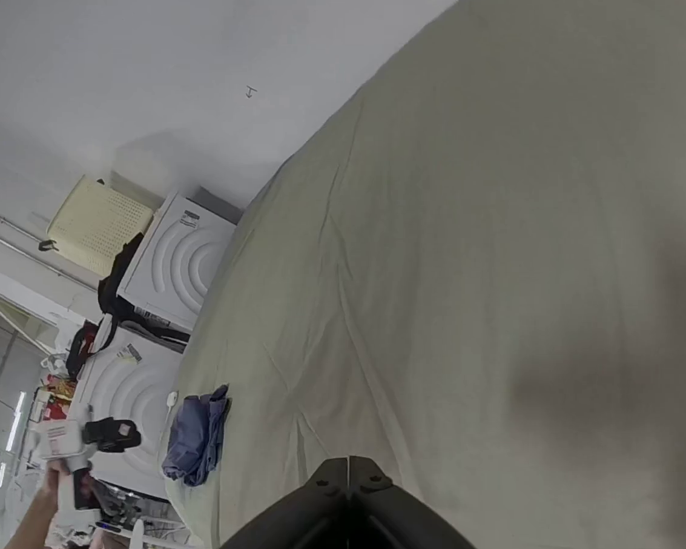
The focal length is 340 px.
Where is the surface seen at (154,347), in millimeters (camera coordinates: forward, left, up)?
(1158, 719, -260)

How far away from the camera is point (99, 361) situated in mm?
1010

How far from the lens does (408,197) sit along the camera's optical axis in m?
0.365

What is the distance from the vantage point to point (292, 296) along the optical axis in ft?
1.649

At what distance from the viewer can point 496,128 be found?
11.58 inches

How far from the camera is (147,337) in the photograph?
1154mm

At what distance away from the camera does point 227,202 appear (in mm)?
1649

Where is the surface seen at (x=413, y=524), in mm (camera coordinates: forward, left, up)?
(62, -16, -56)

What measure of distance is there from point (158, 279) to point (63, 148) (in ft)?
3.638

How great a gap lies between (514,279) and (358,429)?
165 mm

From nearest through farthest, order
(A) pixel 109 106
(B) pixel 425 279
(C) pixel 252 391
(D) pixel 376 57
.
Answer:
(B) pixel 425 279
(C) pixel 252 391
(D) pixel 376 57
(A) pixel 109 106

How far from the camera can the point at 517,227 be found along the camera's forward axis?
0.223 meters

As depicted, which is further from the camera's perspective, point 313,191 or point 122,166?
point 122,166

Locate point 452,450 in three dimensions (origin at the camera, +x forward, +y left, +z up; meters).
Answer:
(0.182, -0.067, -0.105)

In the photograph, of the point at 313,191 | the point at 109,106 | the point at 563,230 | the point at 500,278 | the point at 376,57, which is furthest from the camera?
the point at 109,106

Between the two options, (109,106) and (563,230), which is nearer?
(563,230)

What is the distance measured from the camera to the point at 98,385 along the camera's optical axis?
0.981 meters

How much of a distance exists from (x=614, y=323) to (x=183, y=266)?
145.2 cm

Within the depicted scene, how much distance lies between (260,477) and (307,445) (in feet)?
0.333

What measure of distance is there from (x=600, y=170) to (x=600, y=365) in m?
0.130

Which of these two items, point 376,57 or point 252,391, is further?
point 376,57

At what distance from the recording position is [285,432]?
0.340m

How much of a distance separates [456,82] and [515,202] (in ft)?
0.897
